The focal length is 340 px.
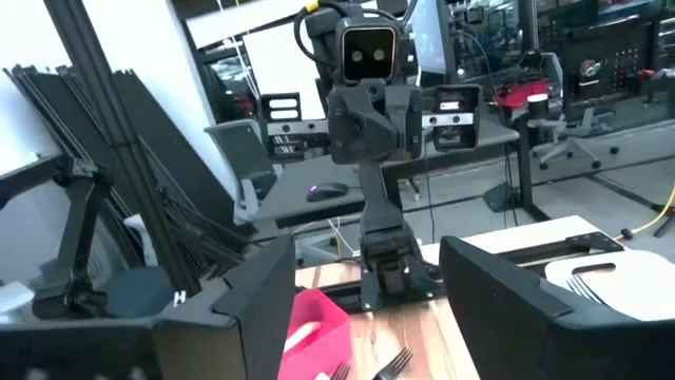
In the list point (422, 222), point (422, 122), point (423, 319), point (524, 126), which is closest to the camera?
point (422, 122)

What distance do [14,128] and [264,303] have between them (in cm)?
285.3

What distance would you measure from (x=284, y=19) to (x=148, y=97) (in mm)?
1386

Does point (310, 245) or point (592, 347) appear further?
point (310, 245)

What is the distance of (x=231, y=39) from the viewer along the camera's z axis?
3.23 meters

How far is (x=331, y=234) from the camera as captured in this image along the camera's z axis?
2.85m

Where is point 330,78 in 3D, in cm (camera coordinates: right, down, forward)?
(-1.4, -11.2, 34.4)

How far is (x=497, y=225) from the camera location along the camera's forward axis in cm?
244.6

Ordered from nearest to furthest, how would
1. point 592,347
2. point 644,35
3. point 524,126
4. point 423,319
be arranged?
point 592,347 < point 423,319 < point 644,35 < point 524,126

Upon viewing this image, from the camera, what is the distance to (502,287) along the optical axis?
0.07 m

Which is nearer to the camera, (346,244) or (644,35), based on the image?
(644,35)

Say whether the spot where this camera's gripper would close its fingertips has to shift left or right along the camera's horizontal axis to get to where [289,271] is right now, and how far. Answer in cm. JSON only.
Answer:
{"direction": "left", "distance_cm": 2.5}

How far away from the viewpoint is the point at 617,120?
3.22 meters

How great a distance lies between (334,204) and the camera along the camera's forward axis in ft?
3.23

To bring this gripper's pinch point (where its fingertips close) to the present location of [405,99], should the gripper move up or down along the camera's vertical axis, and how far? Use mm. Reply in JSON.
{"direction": "up", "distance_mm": 88}

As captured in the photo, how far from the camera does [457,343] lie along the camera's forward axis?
492 millimetres

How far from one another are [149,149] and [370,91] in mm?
2819

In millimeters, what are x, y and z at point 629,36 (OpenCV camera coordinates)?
(1534, -823, 1819)

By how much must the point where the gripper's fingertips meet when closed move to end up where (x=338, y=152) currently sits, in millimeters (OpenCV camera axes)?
(-15, -48, 166)

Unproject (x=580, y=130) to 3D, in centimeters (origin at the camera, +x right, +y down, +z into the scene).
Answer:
(218.9, -54.5, 312.9)

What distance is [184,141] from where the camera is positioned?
10.280ft

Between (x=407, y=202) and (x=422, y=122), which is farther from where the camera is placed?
(x=407, y=202)

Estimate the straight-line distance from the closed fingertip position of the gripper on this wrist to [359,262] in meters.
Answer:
0.67

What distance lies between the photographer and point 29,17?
7.806 ft

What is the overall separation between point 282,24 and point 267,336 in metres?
3.31

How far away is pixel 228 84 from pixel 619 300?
142.07 inches

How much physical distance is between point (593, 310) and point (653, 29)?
2.54m
